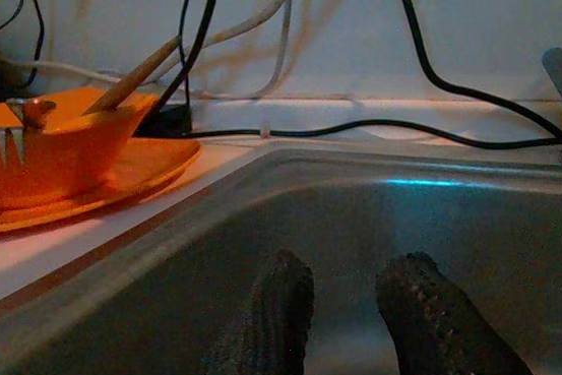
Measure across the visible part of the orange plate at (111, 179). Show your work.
True size ≈ 13.7 cm
Edge pixels: (16, 229), (188, 140)
Size in pixels = sqrt((188 - 16)^2 + (229 - 140)^2) = 194 px
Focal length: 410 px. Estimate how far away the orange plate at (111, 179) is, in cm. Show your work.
Distance from the camera = focal length * true size / size in pixels = 410 * 13.7 / 194 = 29.0 cm
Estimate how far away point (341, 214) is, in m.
0.32
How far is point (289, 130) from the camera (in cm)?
41.9
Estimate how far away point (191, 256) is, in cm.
23.9
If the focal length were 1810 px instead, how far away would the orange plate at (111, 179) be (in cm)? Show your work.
Distance from the camera = focal length * true size / size in pixels = 1810 * 13.7 / 194 = 127.8 cm
